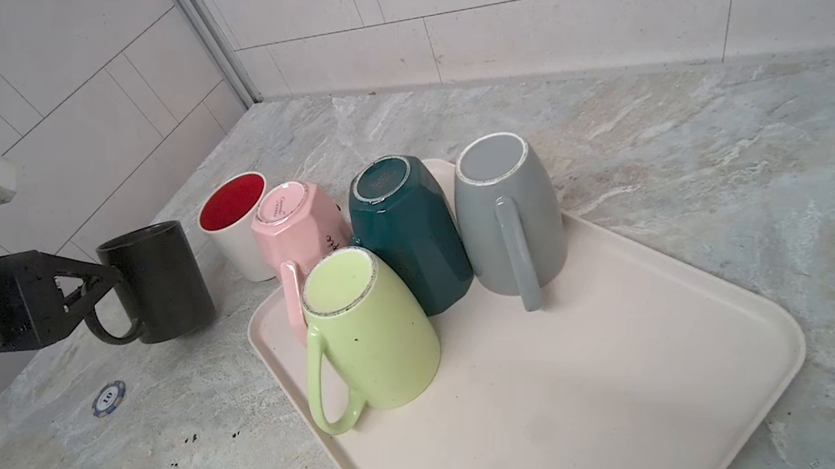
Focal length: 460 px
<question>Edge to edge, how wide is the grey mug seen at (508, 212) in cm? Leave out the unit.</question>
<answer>7.6</answer>
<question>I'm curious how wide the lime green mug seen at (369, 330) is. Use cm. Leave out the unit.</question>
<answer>8.5</answer>
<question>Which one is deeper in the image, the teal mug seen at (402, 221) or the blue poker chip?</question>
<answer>blue poker chip</answer>
